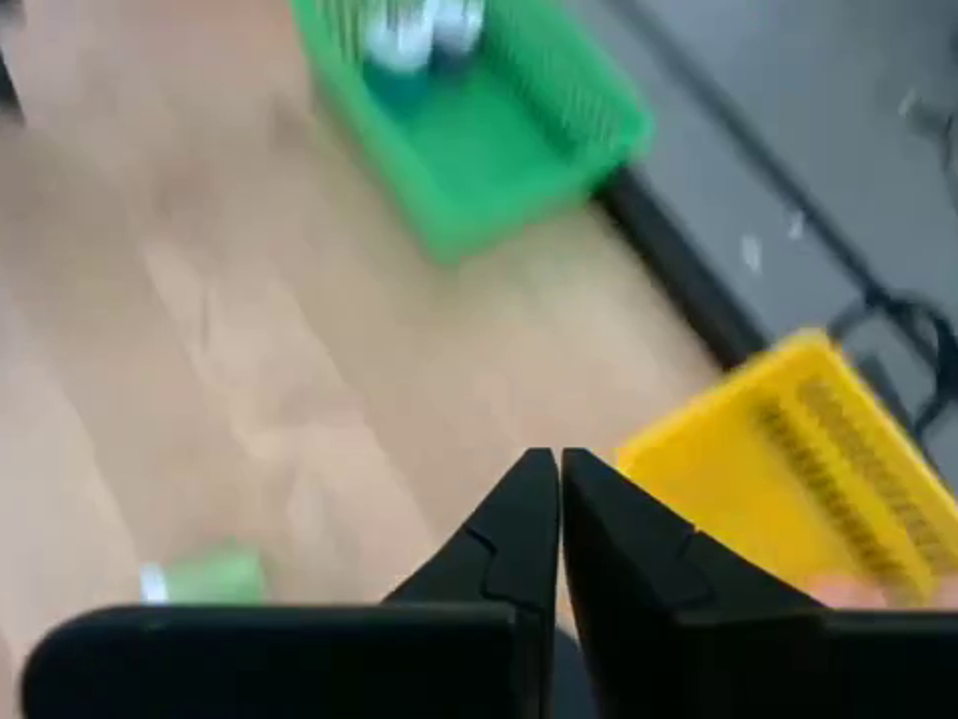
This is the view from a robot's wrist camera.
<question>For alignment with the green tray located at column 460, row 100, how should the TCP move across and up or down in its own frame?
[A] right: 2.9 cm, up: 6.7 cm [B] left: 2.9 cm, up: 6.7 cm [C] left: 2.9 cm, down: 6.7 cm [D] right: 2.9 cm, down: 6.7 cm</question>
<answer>B</answer>
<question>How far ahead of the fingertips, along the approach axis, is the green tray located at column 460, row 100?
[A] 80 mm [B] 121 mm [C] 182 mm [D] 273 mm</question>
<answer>D</answer>
